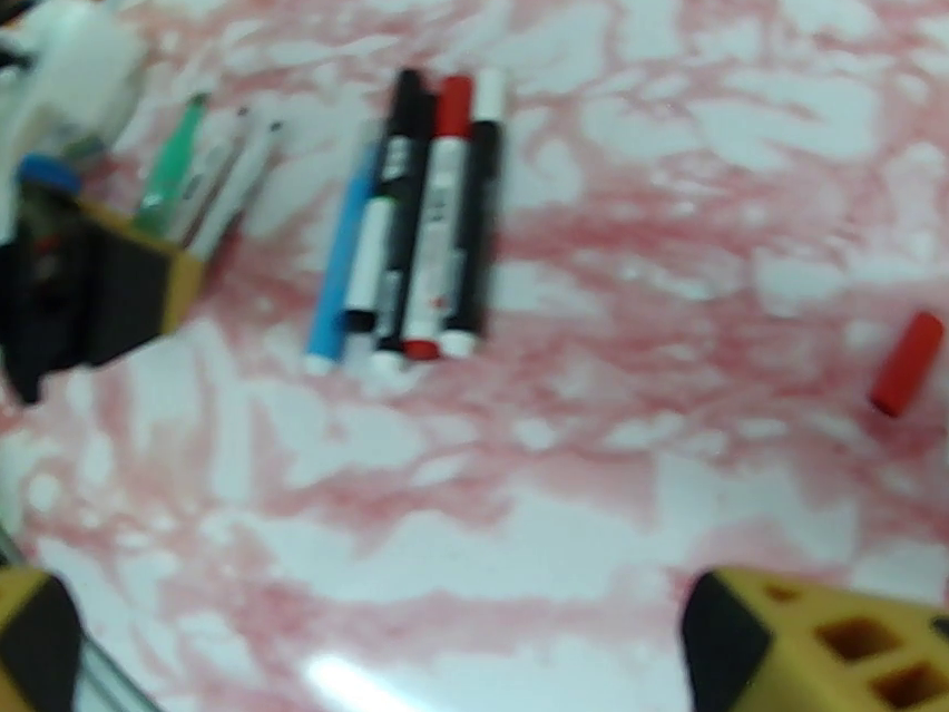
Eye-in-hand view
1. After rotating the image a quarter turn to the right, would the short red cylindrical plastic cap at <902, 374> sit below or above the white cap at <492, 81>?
Below
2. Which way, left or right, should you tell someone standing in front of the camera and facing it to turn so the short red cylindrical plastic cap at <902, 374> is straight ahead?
Left
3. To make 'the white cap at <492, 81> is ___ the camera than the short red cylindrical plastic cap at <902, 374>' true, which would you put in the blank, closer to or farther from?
Farther from
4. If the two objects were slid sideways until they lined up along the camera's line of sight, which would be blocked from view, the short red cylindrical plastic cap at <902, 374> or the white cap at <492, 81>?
The white cap
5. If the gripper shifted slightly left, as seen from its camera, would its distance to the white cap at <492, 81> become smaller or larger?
Larger
